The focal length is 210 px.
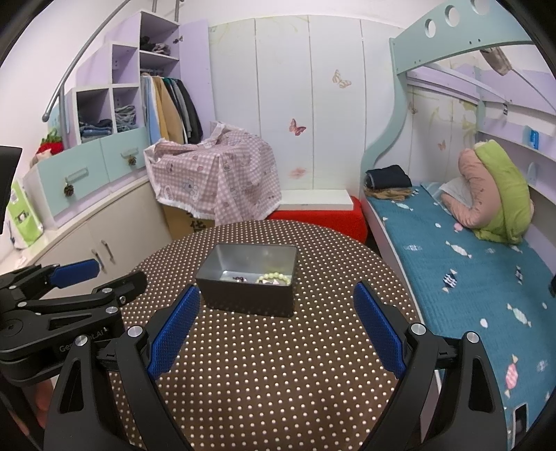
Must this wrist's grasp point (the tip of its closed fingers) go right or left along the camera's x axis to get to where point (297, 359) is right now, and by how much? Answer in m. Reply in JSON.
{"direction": "right", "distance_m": 0.029}

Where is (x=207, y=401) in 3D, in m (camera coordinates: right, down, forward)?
(-0.079, 0.204, 0.187)

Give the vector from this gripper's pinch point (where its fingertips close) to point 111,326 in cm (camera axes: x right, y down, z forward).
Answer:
(-8.5, 1.3, -5.0)

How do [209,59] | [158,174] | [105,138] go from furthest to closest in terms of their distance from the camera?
[209,59], [158,174], [105,138]

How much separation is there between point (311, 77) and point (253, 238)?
55.35 inches

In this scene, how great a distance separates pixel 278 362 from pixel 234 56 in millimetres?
1833

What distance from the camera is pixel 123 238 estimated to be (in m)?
0.85

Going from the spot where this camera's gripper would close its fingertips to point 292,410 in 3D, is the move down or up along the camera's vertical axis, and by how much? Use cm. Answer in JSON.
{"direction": "down", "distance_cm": 16.5}

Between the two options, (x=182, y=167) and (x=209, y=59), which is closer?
(x=182, y=167)

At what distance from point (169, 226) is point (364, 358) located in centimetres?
124.6

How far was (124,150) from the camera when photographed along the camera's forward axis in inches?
35.15

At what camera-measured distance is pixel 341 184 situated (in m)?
1.65

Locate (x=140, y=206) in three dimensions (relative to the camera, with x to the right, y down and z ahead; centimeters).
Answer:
(-69.8, -12.5, 96.7)

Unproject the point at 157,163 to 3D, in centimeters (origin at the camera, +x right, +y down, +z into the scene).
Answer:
(-63.0, -36.6, 100.2)

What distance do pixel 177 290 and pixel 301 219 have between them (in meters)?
1.15

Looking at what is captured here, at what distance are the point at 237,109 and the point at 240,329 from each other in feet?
5.29

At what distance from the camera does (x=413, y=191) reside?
1.42m

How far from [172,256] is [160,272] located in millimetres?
57

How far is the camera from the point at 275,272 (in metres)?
0.38

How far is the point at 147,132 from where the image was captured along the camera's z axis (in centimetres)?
104.4

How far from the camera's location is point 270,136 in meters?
1.54

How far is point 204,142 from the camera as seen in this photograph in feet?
4.58

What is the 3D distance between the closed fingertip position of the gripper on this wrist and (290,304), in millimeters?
169

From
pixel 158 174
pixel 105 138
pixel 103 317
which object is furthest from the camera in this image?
pixel 158 174

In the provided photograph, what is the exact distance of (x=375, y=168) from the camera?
4.946 ft

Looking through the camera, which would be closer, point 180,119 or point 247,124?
point 180,119

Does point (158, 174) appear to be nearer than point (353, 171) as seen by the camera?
Yes
